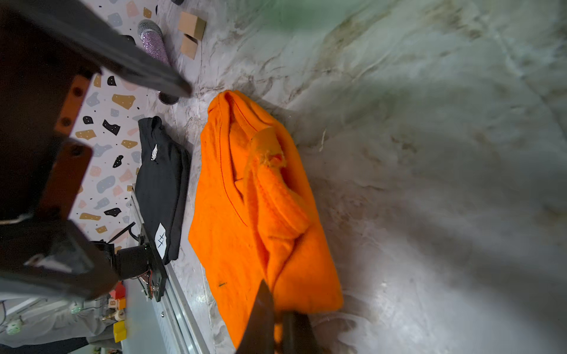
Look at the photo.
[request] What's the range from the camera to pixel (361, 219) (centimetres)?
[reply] 13.7 centimetres
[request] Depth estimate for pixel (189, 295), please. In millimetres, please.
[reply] 331 millimetres
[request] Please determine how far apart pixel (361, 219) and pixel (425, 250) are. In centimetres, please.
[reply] 3.8 centimetres
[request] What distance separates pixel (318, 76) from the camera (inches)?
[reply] 6.5 inches
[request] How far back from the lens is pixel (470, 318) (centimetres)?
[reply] 9.9 centimetres
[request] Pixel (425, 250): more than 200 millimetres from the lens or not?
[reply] no
